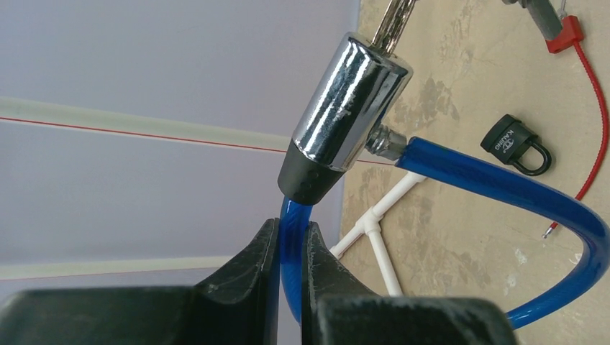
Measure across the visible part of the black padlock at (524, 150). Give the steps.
Real size ≈ 8.6 cm
Edge pixels: (492, 127), (548, 168)
Size in the image = √((548 - 492)² + (168 - 127)²) = 69 px
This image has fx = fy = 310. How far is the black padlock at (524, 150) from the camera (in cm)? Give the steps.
Distance = focal length · real size / size in the image = 310 · 8.6 / 69 = 38.6 cm
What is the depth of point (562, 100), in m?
0.39
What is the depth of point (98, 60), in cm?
60.5
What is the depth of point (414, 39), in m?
0.64
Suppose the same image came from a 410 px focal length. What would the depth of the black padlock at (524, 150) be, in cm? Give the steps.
Distance = focal length · real size / size in the image = 410 · 8.6 / 69 = 51.1 cm
